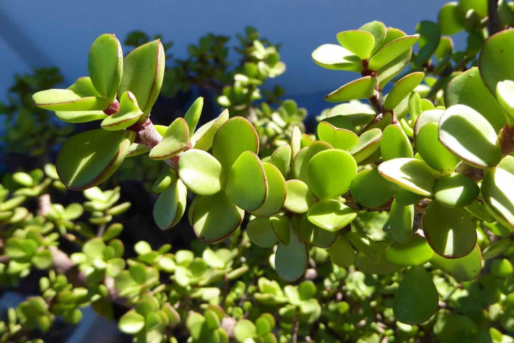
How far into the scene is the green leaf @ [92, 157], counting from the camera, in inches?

Roughly 4.1in from the viewpoint.

